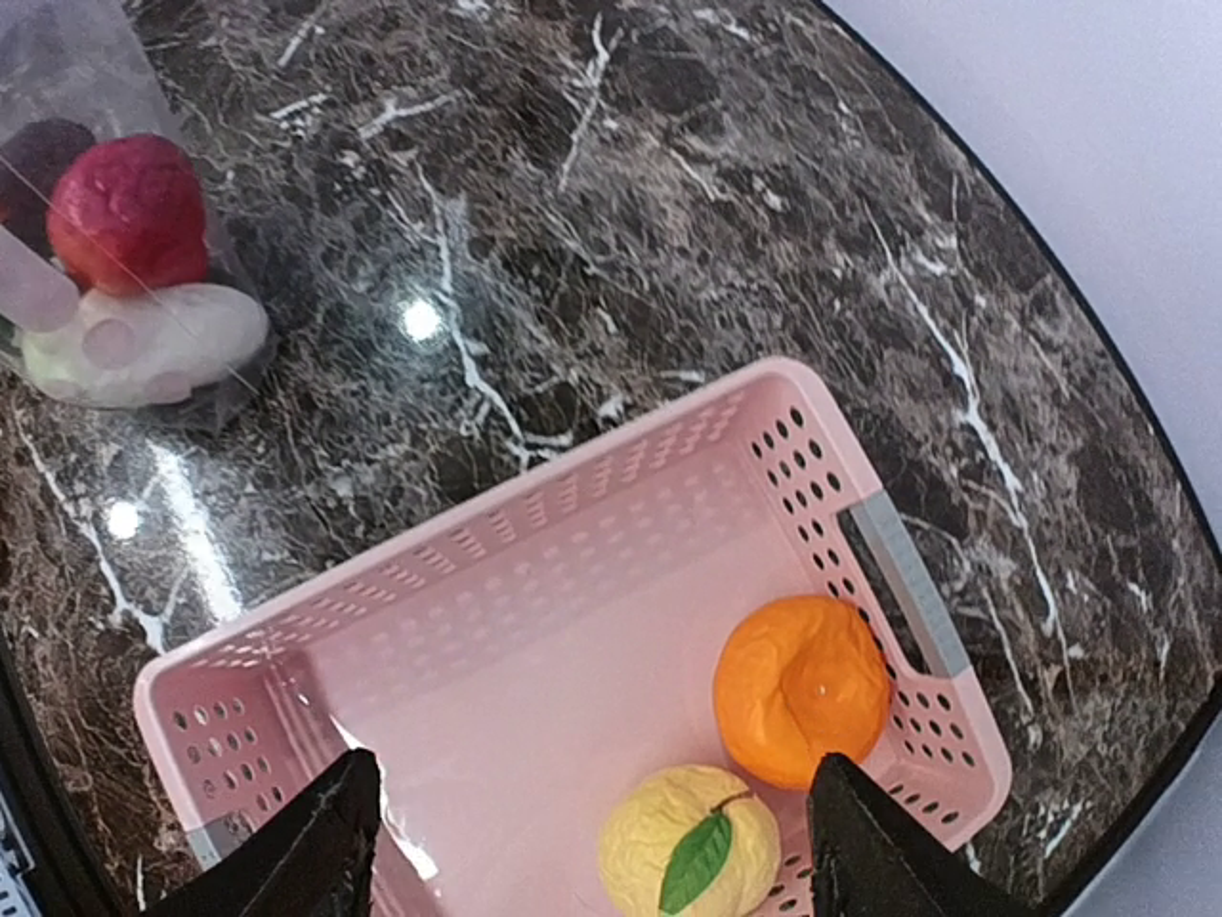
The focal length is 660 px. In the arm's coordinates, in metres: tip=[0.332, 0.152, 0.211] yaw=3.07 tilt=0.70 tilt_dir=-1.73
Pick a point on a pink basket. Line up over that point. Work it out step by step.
Pink basket: pixel (520, 654)
Spot straight below the gripper: (566, 682)
Gap right in the picture ≈ -0.021 m
Gap up in the picture ≈ 0.014 m
Picture right, in the arm's axes = (cos(yaw), sin(yaw)) = (cos(3.07), sin(3.07)) = (-0.997, 0.072)
Picture up, in the arm's axes = (-sin(yaw), cos(yaw)) = (-0.072, -0.997)
Move = gap right · picture right + gap up · picture up = -0.021 · (-0.997, 0.072) + 0.014 · (-0.072, -0.997) = (0.020, -0.015) m
New position = tip + move = (0.332, 0.152) + (0.020, -0.015) = (0.352, 0.137) m
Distance to move = √(0.020² + (-0.015)²) = 0.025 m
Lined up before the move (within 0.02 m)? 0.025 ≥ 0.02, so no
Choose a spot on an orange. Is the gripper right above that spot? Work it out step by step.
Orange: pixel (799, 682)
Spot straight below the gripper: (566, 682)
Gap right in the picture ≈ 0.091 m
Gap up in the picture ≈ 0.001 m
Picture right, in the arm's axes = (cos(yaw), sin(yaw)) = (cos(3.07), sin(3.07)) = (-0.997, 0.072)
Picture up, in the arm's axes = (-sin(yaw), cos(yaw)) = (-0.072, -0.997)
Move = gap right · picture right + gap up · picture up = 0.091 · (-0.997, 0.072) + 0.001 · (-0.072, -0.997) = (-0.091, 0.006) m
New position = tip + move = (0.332, 0.152) + (-0.091, 0.006) = (0.241, 0.158) m
Distance to move = √((-0.091)² + 0.006²) = 0.091 m
Lined up (within 0.02 m)? 0.091 ≥ 0.02, so no
